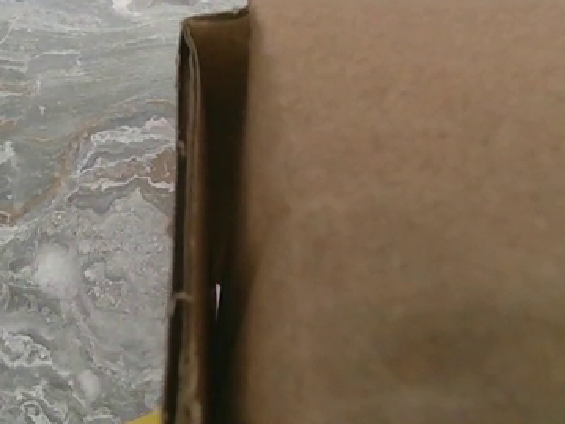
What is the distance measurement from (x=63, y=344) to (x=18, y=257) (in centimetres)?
4.1

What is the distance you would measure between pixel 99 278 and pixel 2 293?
0.04 metres

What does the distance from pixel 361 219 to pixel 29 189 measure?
0.673ft

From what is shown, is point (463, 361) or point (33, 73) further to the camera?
point (33, 73)

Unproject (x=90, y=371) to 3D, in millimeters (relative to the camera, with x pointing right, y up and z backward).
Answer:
(-65, -54, -202)

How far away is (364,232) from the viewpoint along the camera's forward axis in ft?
0.22

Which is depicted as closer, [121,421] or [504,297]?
[504,297]

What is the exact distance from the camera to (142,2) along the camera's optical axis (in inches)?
12.28

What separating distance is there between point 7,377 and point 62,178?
84mm

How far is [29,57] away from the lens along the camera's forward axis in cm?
28.5

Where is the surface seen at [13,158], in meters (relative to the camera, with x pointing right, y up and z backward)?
(-0.114, 0.023, -0.250)

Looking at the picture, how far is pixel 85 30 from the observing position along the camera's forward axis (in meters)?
0.30

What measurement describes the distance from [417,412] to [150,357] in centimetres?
16.3

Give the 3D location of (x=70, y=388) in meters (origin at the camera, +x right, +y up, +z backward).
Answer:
(-0.070, -0.059, -0.198)

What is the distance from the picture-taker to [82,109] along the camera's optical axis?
0.27m

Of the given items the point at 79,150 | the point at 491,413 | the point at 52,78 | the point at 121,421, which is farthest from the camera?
the point at 52,78

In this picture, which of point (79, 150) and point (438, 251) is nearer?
point (438, 251)

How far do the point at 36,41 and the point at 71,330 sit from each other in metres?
0.16

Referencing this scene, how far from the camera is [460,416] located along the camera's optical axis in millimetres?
57

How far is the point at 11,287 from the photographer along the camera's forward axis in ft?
0.71

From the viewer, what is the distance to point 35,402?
19.4 centimetres

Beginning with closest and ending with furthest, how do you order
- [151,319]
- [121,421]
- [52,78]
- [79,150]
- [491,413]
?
[491,413] → [121,421] → [151,319] → [79,150] → [52,78]

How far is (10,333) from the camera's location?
20.6 cm
